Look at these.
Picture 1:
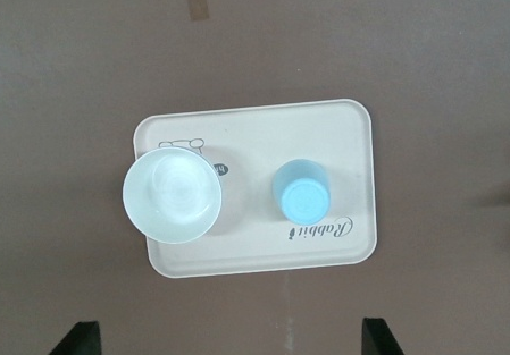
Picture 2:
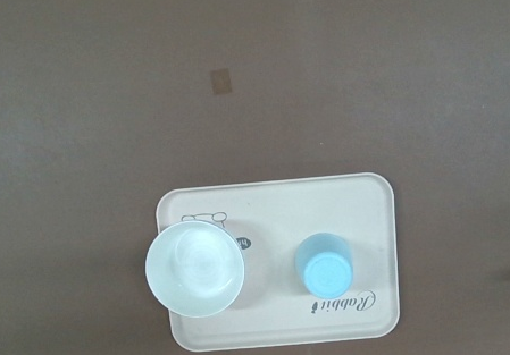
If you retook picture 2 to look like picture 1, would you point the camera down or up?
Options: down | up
down
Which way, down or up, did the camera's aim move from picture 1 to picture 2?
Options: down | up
up
